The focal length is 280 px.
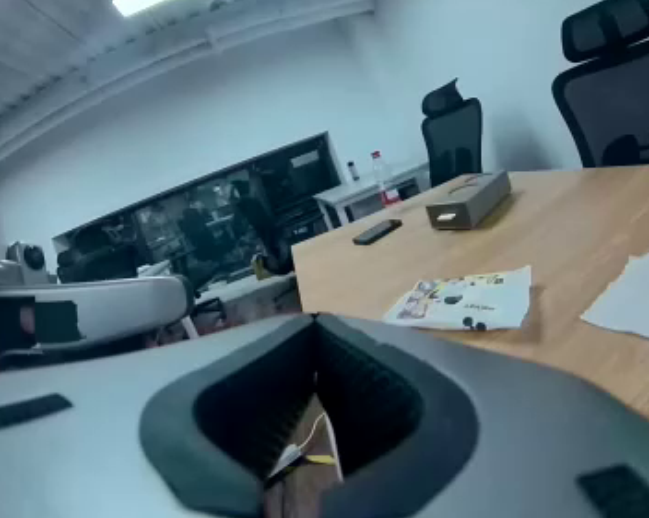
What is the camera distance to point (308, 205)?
10.223ft

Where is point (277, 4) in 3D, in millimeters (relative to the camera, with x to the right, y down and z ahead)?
(-407, -2169, 1739)

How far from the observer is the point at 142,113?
2.340 m

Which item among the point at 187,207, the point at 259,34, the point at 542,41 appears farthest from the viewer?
the point at 187,207

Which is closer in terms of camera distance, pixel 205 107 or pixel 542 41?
pixel 542 41

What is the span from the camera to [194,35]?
1834mm

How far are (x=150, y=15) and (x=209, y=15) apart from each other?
588mm

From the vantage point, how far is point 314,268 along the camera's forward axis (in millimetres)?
767

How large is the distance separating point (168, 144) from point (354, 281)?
9.297 ft

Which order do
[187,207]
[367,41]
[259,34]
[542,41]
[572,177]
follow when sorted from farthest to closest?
1. [187,207]
2. [367,41]
3. [259,34]
4. [542,41]
5. [572,177]

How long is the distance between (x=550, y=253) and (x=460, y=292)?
0.175 meters

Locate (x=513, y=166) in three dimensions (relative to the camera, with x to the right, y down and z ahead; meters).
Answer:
(1.307, -0.561, 1.635)

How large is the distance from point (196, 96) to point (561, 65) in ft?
10.114

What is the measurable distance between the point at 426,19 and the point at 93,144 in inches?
140.27

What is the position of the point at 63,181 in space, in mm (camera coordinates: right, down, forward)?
(-2999, -693, 2391)

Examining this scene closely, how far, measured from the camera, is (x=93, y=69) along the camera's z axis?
1.804 meters

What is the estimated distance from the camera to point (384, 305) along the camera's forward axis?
0.465 m

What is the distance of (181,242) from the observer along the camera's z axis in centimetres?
298.8

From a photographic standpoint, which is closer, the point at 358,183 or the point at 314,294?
the point at 314,294

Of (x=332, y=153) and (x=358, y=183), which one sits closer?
(x=358, y=183)

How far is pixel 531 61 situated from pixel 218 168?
2831 mm

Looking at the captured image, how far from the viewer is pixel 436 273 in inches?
19.25

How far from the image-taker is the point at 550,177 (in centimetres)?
63.8
